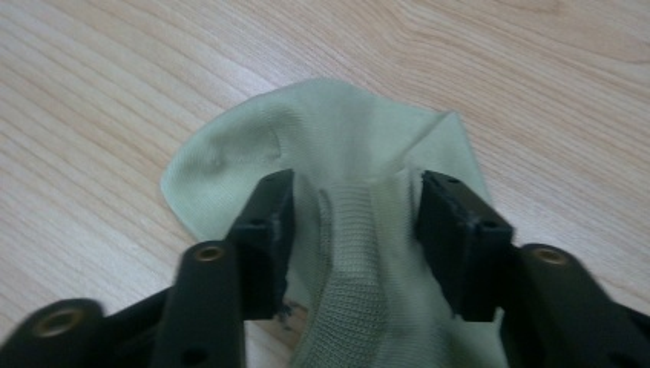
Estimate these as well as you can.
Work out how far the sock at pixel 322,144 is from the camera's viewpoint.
9.7 centimeters
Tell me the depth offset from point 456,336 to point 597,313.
-3.5 centimeters
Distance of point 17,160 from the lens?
11.5 centimeters
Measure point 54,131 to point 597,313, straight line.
16.0 centimeters
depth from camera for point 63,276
10.5 centimeters
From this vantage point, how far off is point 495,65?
13.2 centimeters
